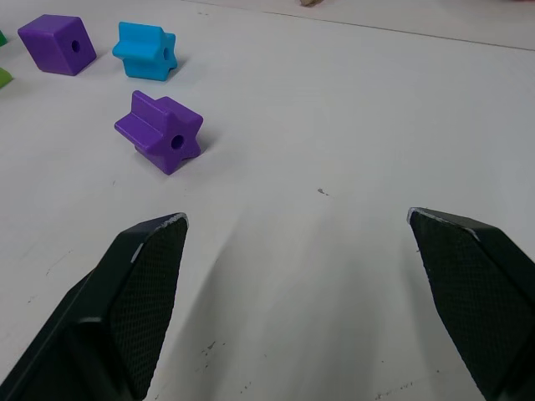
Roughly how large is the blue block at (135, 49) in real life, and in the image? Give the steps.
Real span ≈ 3.8 cm
Opposite edges: (113, 47), (174, 55)
Span in pixels = sqrt((174 - 113)^2 + (55 - 47)^2) = 62 px
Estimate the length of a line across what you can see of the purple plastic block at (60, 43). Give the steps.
Real span ≈ 4.2 cm
Opposite edges: (33, 60), (84, 29)
Span in pixels = sqrt((84 - 33)^2 + (60 - 29)^2) = 60 px
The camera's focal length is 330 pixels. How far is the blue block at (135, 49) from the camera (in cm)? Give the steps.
Depth = focal length * real span / span in pixels = 330 * 3.8 / 62 = 20.2 cm
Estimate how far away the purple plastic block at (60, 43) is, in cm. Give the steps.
Depth = focal length * real span / span in pixels = 330 * 4.2 / 60 = 23.1 cm
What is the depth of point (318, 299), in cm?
12.2
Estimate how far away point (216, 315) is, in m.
0.12
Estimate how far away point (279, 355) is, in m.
0.11
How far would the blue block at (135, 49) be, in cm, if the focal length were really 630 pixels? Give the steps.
Depth = focal length * real span / span in pixels = 630 * 3.8 / 62 = 38.6 cm
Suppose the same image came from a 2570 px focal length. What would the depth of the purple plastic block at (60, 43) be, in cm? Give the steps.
Depth = focal length * real span / span in pixels = 2570 * 4.2 / 60 = 179.9 cm
